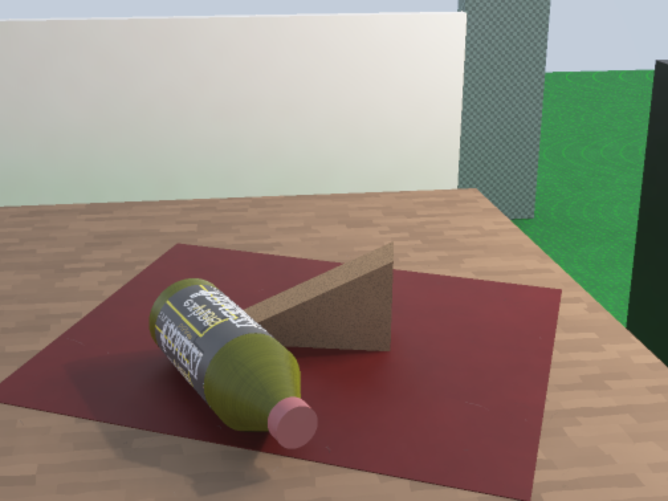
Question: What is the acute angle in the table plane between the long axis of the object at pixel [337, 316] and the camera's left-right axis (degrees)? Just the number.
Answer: 4

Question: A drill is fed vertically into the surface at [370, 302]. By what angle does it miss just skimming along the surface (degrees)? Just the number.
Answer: 0

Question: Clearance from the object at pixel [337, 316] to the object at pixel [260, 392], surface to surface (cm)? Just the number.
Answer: 1.2

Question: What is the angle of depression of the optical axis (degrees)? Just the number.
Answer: 21

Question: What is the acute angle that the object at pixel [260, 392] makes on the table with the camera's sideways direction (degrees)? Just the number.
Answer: 60

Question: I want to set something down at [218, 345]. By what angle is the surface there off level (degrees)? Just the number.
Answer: 36

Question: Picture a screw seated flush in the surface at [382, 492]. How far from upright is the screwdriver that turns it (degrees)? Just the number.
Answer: 0

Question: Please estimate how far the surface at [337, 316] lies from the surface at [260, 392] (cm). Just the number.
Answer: 16.8

